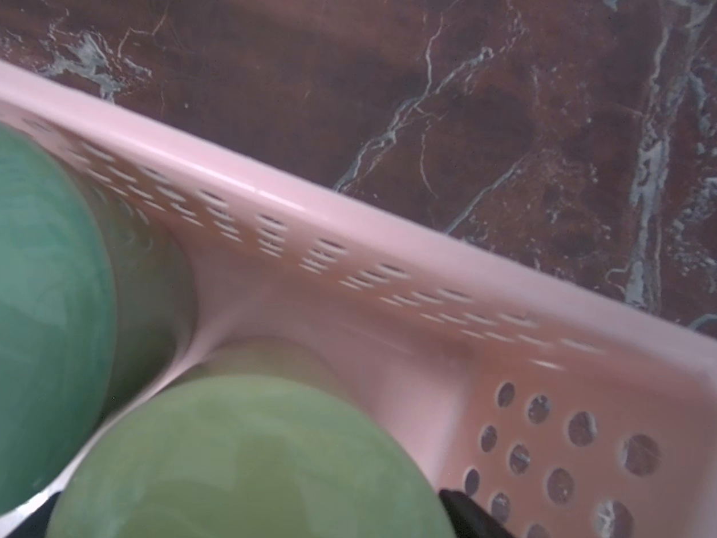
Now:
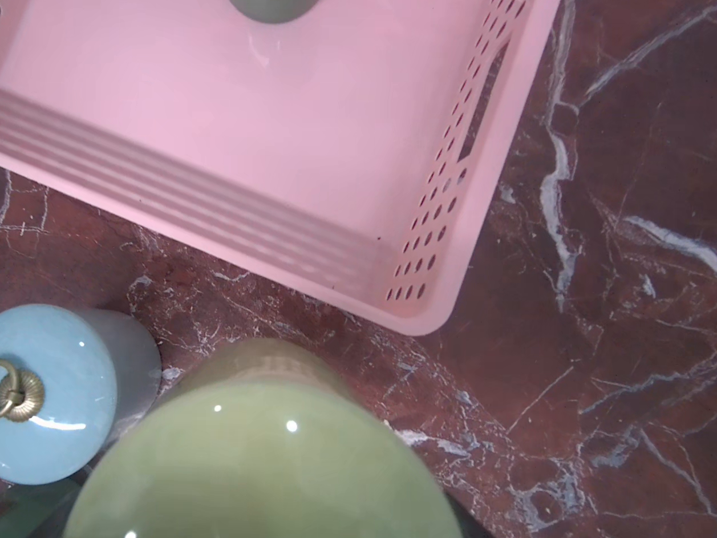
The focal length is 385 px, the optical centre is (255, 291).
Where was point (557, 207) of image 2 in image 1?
out of view
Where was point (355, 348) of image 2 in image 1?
out of view
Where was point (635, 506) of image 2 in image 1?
out of view
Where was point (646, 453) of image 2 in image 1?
out of view
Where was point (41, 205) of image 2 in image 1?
out of view
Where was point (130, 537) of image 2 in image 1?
moved
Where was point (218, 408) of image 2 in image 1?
moved
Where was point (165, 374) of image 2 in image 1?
out of view
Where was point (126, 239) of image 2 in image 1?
out of view
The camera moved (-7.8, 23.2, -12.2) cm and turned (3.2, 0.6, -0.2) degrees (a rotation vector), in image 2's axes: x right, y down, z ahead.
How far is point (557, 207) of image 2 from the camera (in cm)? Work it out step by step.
Match in image 1: out of view, so can't triangulate
Estimated depth ≈ 26.3 cm
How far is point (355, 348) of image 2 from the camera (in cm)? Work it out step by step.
Match in image 1: out of view, so can't triangulate
Estimated depth ≈ 26.4 cm
